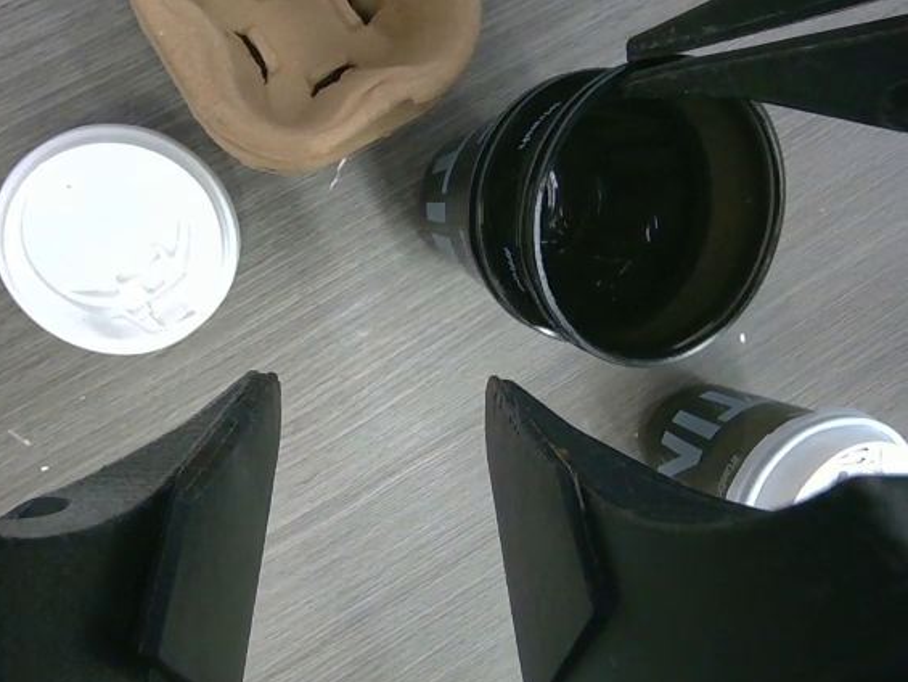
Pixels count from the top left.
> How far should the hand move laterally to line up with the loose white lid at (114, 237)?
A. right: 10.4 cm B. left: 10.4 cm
B.
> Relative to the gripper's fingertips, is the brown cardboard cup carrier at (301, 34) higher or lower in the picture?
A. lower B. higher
B.
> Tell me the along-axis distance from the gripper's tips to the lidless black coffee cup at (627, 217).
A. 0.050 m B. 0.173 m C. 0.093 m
C.
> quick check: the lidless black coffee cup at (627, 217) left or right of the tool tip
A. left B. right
B.
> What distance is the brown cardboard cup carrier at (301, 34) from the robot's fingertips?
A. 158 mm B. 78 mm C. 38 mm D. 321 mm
A.
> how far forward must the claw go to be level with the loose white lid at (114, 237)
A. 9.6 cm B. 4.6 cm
A.
